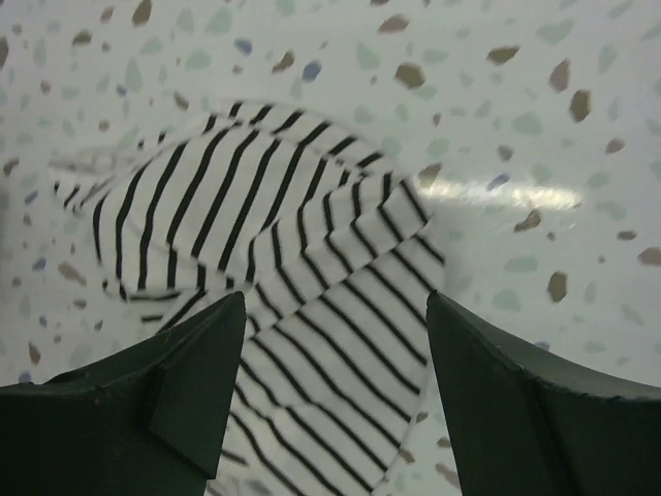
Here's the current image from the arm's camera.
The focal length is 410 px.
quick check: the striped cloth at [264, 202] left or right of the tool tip Left.
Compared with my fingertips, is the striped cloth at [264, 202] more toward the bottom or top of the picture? Top.
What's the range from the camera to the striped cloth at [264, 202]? 28 cm.
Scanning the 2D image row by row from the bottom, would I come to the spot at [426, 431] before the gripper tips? Yes.
